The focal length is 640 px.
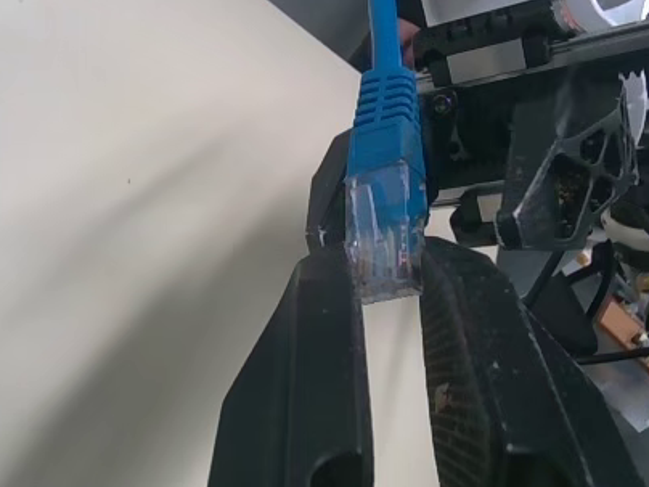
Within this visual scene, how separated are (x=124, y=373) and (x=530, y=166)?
0.162 meters

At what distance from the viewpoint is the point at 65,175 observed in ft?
0.905

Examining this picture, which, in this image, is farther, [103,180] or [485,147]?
[103,180]

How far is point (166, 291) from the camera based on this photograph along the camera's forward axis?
268 mm

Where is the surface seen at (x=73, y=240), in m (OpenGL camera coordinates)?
(-0.100, 0.001, -0.255)

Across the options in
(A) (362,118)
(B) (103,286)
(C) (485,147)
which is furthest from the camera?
(B) (103,286)

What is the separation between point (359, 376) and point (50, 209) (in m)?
0.224

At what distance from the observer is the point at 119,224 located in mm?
277

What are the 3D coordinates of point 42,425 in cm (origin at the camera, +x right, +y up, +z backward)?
(-8.5, -5.5, -19.6)

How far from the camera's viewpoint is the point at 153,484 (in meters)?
0.206

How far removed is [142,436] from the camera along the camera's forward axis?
0.216 meters

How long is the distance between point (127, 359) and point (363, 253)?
0.523ft

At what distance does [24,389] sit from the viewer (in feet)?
0.657

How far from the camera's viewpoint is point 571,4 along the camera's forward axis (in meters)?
0.162

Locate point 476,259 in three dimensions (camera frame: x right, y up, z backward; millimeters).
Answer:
(21, -2, -86)

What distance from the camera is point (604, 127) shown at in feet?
0.474

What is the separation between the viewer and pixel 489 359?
6.7 cm

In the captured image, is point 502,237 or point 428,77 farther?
point 428,77

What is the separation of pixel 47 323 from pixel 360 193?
0.524ft

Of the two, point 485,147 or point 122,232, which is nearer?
point 485,147

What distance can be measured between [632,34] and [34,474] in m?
0.198

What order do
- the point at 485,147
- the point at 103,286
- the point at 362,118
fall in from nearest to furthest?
the point at 362,118 < the point at 485,147 < the point at 103,286
